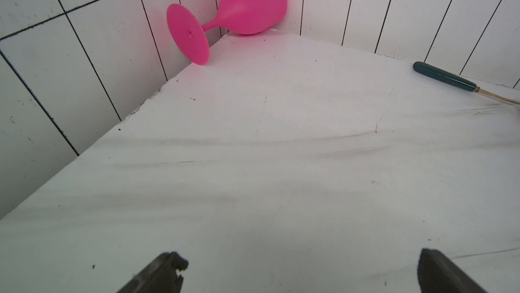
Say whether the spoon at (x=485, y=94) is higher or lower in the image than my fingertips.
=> higher
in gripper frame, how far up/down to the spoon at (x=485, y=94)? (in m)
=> 0.050 m down
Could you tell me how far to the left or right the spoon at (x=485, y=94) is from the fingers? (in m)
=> 0.286 m right
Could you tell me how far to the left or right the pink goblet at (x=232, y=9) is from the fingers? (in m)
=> 0.084 m left
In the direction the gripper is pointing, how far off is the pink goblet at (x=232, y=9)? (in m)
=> 0.344 m
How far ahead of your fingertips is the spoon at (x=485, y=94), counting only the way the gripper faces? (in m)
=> 0.279 m
